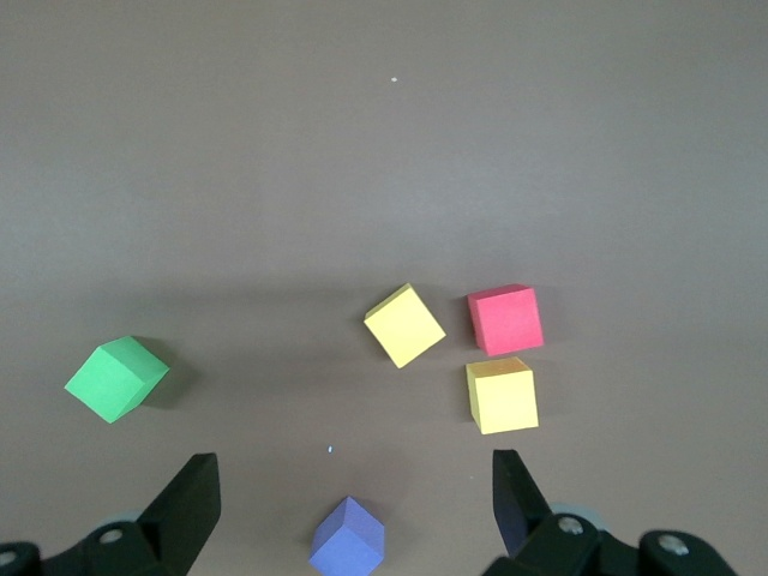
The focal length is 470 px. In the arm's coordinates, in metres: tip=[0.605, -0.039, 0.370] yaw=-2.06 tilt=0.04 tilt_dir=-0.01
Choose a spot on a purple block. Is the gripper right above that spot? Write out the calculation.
Purple block: at (348, 545)
Going straight down, the gripper lands at: (378, 323)
Gap right in the picture ≈ -0.035 m
Gap up in the picture ≈ -0.244 m
Picture right, in the arm's axes = (cos(yaw), sin(yaw)) = (cos(-2.06), sin(-2.06)) = (-0.470, -0.883)
Picture up, in the arm's axes = (-sin(yaw), cos(yaw)) = (0.883, -0.470)
Move = gap right × picture right + gap up × picture up = -0.035 × (-0.470, -0.883) + (-0.244) × (0.883, -0.470) = (-0.199, 0.146) m
Goal = tip + move = (0.605, -0.039) + (-0.199, 0.146) = (0.406, 0.107) m
Distance to move = √((-0.199)² + 0.146²) = 0.247 m
Lined up (within 0.02 m)? 0.247 ≥ 0.02, so no
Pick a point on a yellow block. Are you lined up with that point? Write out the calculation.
Yellow block: at (401, 323)
Going straight down, the gripper lands at: (378, 323)
Gap right in the picture ≈ 0.023 m
Gap up in the picture ≈ -0.001 m
Picture right, in the arm's axes = (cos(yaw), sin(yaw)) = (cos(-2.06), sin(-2.06)) = (-0.470, -0.883)
Picture up, in the arm's axes = (-sin(yaw), cos(yaw)) = (0.883, -0.470)
Move = gap right × picture right + gap up × picture up = 0.023 × (-0.470, -0.883) + (-0.001) × (0.883, -0.470) = (-0.012, -0.020) m
Goal = tip + move = (0.605, -0.039) + (-0.012, -0.020) = (0.593, -0.059) m
Distance to move = √((-0.012)² + (-0.020)²) = 0.023 m
Lined up (within 0.02 m)? 0.023 ≥ 0.02, so no
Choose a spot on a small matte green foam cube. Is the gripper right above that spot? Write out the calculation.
Small matte green foam cube: at (121, 372)
Going straight down, the gripper lands at: (378, 323)
Gap right in the picture ≈ -0.268 m
Gap up in the picture ≈ -0.050 m
Picture right, in the arm's axes = (cos(yaw), sin(yaw)) = (cos(-2.06), sin(-2.06)) = (-0.470, -0.883)
Picture up, in the arm's axes = (-sin(yaw), cos(yaw)) = (0.883, -0.470)
Move = gap right × picture right + gap up × picture up = -0.268 × (-0.470, -0.883) + (-0.050) × (0.883, -0.470) = (0.082, 0.260) m
Goal = tip + move = (0.605, -0.039) + (0.082, 0.260) = (0.687, 0.221) m
Distance to move = √(0.082² + 0.260²) = 0.273 m
Lined up (within 0.02 m)? 0.273 ≥ 0.02, so no
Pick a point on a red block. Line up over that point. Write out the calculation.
Red block: at (505, 312)
Going straight down, the gripper lands at: (378, 323)
Gap right in the picture ≈ 0.130 m
Gap up in the picture ≈ 0.009 m
Picture right, in the arm's axes = (cos(yaw), sin(yaw)) = (cos(-2.06), sin(-2.06)) = (-0.470, -0.883)
Picture up, in the arm's axes = (-sin(yaw), cos(yaw)) = (0.883, -0.470)
Move = gap right × picture right + gap up × picture up = 0.130 × (-0.470, -0.883) + 0.009 × (0.883, -0.470) = (-0.053, -0.119) m
Goal = tip + move = (0.605, -0.039) + (-0.053, -0.119) = (0.552, -0.158) m
Distance to move = √((-0.053)² + (-0.119)²) = 0.130 m
Lined up already (within 0.02 m)? 0.130 ≥ 0.02, so no
